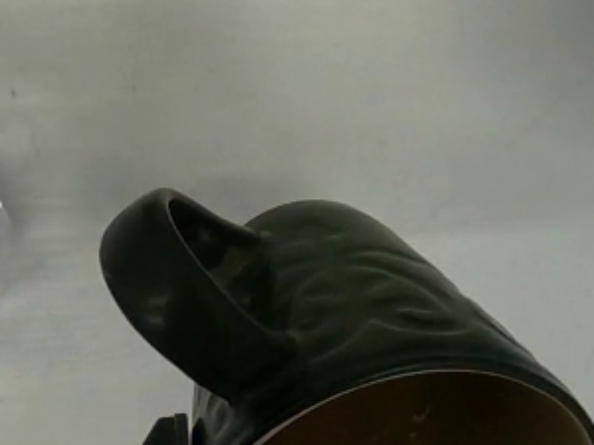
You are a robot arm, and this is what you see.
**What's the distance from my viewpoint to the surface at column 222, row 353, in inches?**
4.1 in

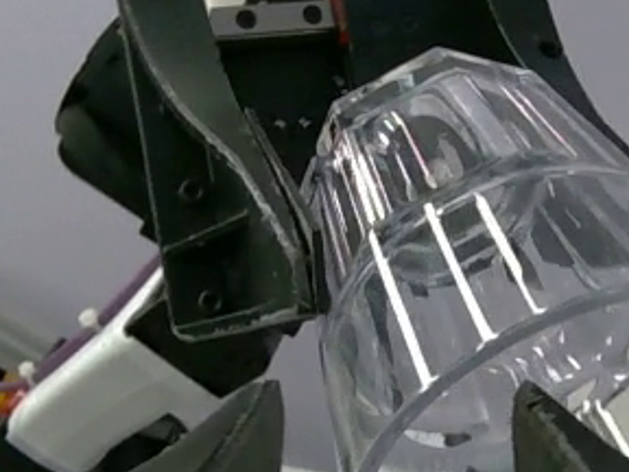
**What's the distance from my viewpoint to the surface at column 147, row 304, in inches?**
16.2 in

